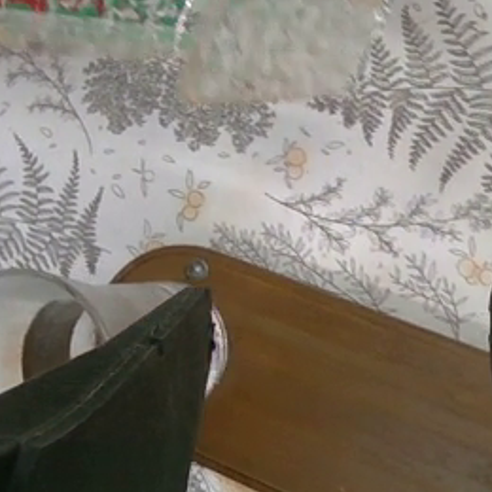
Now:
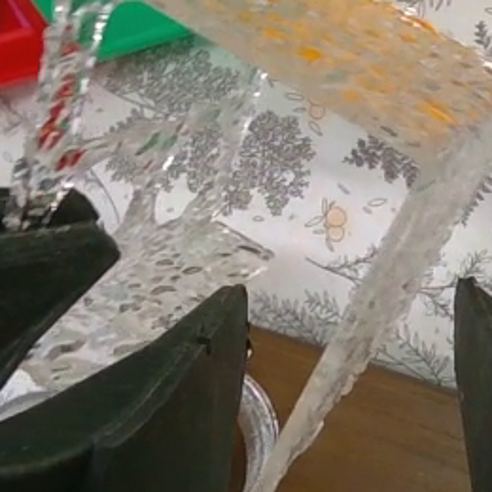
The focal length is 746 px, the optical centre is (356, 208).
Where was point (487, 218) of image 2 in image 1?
[433, 164]
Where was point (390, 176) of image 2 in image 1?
[348, 122]
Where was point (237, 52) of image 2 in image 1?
moved
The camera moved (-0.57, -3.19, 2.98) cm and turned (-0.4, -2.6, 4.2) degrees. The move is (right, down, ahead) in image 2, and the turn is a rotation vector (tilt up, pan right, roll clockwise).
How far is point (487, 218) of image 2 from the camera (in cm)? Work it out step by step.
Same point in image 1: (433, 164)
Lens distortion: small
Without the rotation = (433, 164) rotated by (0.4, 2.6, -4.2) degrees = (464, 152)
Shift in y = 152 - 218 = -66 px
Pixels from centre = 152 - 208 = -56 px
Depth = (focal length * move down - pixels from centre * move ahead) / shift = (746 * (-3.19) - (-56) * 2.98) / (-66) = (-2379.74 - (-166.88)) / (-66) = -2212.86 / (-66) = 33.5 cm
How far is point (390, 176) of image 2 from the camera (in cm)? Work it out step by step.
Same point in image 1: (348, 122)
Lens distortion: small
Without the rotation = (348, 122) rotated by (0.4, 2.6, -4.2) degrees = (375, 116)
Shift in y = 116 - 176 = -60 px
Pixels from centre = 116 - 208 = -92 px
Depth = (focal length * move down - pixels from centre * move ahead) / shift = (746 * (-3.19) - (-92) * 2.98) / (-60) = (-2379.74 - (-274.16)) / (-60) = -2105.58 / (-60) = 35.1 cm
